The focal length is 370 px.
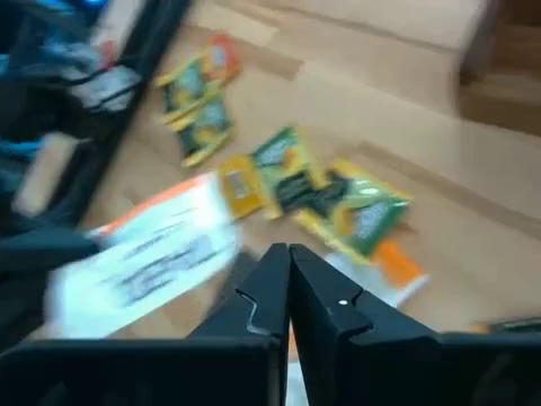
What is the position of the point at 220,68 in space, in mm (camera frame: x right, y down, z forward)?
(-57, -154, 415)

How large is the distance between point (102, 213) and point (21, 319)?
356mm

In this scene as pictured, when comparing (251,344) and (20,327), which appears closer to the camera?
(251,344)

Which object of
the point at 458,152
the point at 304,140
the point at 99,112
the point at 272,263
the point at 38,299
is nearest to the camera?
the point at 272,263

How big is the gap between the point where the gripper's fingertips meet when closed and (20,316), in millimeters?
119

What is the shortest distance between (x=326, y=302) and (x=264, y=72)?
351mm

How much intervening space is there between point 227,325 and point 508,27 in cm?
31.3

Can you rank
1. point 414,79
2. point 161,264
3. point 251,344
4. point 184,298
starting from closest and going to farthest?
point 251,344
point 161,264
point 414,79
point 184,298

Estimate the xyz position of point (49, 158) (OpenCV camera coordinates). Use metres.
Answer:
(-0.345, -0.069, 0.557)

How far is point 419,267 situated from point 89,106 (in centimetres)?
41.7

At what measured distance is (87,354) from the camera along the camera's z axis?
0.107 ft

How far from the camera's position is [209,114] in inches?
16.23

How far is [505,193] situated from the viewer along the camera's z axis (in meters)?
0.260

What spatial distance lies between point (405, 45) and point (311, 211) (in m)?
0.162

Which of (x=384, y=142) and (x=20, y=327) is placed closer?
(x=20, y=327)

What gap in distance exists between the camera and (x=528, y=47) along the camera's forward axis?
261 mm

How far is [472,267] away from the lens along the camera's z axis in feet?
0.858

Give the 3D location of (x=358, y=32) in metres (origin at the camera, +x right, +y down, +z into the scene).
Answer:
(0.081, -0.157, 0.338)

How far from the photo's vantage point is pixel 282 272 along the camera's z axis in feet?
0.277

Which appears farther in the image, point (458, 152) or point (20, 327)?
point (458, 152)

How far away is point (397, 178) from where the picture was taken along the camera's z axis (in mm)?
299

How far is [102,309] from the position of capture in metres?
0.119

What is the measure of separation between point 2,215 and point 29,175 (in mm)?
496

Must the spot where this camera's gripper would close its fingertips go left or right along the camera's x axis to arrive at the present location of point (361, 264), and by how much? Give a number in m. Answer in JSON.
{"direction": "right", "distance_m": 0.066}

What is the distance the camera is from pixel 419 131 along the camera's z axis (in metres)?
0.296

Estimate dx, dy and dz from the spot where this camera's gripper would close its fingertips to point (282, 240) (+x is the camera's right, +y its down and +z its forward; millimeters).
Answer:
(4, 17, 232)

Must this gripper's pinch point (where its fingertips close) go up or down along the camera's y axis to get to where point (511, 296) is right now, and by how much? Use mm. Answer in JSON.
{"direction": "down", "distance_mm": 44}
